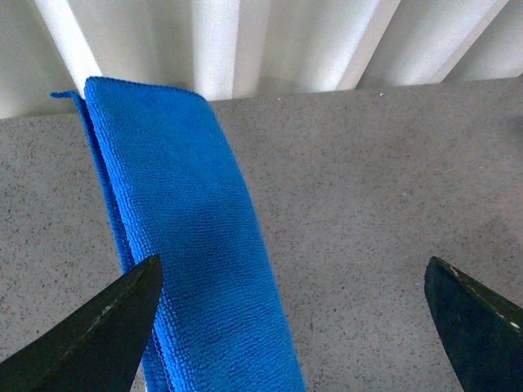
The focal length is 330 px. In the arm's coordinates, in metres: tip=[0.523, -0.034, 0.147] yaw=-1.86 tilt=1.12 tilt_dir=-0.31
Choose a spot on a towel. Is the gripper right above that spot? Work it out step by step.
Towel: at (176, 198)
Going straight down, the gripper lands at: (261, 336)
Error right in the image ≈ -0.055 m
Error up in the image ≈ 0.071 m
Image right, in the arm's axes = (cos(yaw), sin(yaw)) = (cos(-1.86), sin(-1.86)) = (-0.285, -0.958)
Image up, in the arm's axes = (-sin(yaw), cos(yaw)) = (0.958, -0.285)
Move = error right × image right + error up × image up = -0.055 × (-0.285, -0.958) + 0.071 × (0.958, -0.285) = (0.084, 0.032) m
Target = tip + move = (0.523, -0.034) + (0.084, 0.032) = (0.607, -0.002) m
Distance to move = √(0.084² + 0.032²) = 0.090 m
Lined up (within 0.02 m)? 0.090 ≥ 0.02, so no
